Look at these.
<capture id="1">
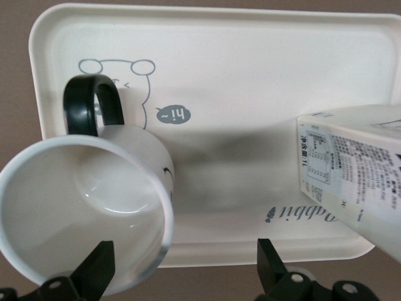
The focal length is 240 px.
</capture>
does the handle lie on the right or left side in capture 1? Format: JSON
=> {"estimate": "left"}
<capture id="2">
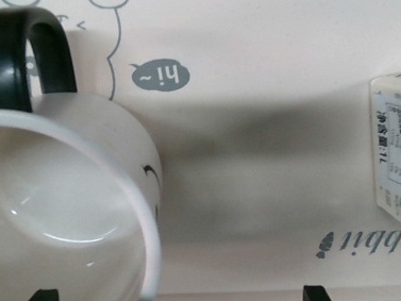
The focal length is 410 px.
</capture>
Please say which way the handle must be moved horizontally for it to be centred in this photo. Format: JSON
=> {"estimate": "right"}
